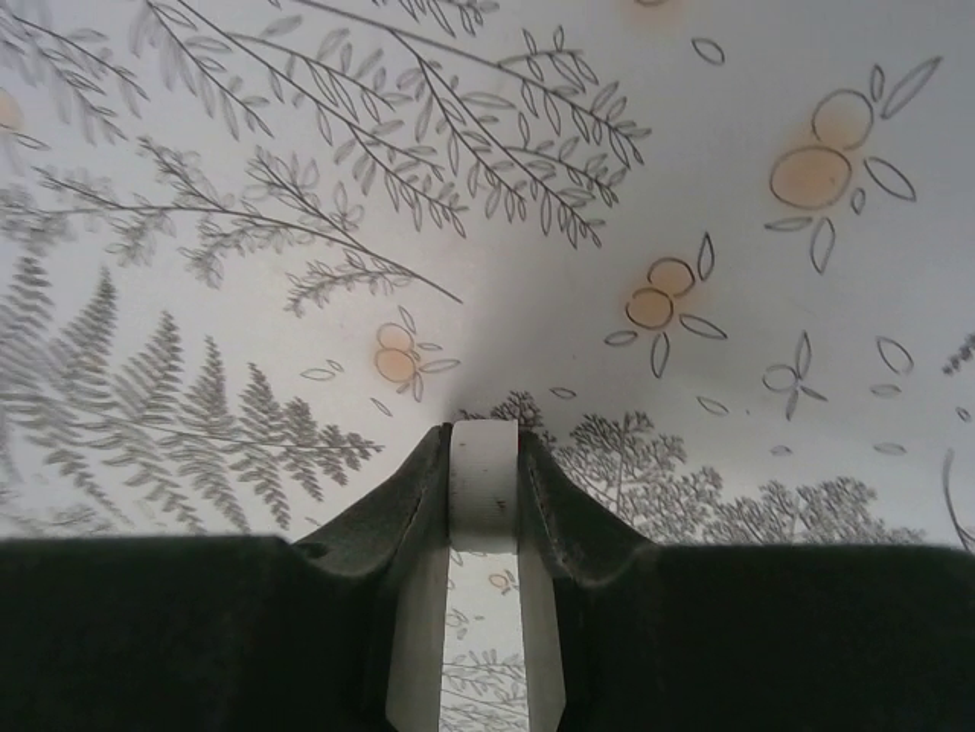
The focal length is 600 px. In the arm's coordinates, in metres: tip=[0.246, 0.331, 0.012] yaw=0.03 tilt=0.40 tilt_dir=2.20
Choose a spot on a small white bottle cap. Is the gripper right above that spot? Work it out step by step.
Small white bottle cap: at (485, 494)
Spot straight below the gripper: (483, 440)
Gap right in the picture ≈ 0.005 m
Gap up in the picture ≈ -0.001 m
Picture right, in the arm's axes = (cos(yaw), sin(yaw)) = (cos(0.03), sin(0.03)) = (1.000, 0.030)
Picture up, in the arm's axes = (-sin(yaw), cos(yaw)) = (-0.030, 1.000)
Move = gap right × picture right + gap up × picture up = 0.005 × (1.000, 0.030) + (-0.001) × (-0.030, 1.000) = (0.005, -0.001) m
Target = tip + move = (0.246, 0.331) + (0.005, -0.001) = (0.251, 0.330) m
Distance to move = √(0.005² + (-0.001)²) = 0.005 m
Lined up (within 0.02 m)? 0.005 < 0.02, so yes
